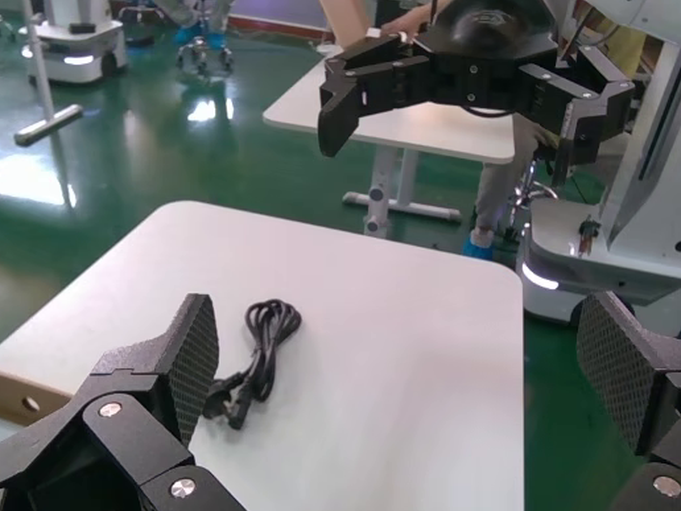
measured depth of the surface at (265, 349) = 66.9 centimeters
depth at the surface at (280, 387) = 63.9 centimeters
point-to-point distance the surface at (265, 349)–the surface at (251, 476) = 16.5 centimeters
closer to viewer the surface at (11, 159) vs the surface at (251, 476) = the surface at (251, 476)
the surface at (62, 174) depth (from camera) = 271.4 centimeters
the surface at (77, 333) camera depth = 69.4 centimeters
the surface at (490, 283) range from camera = 84.4 centimeters
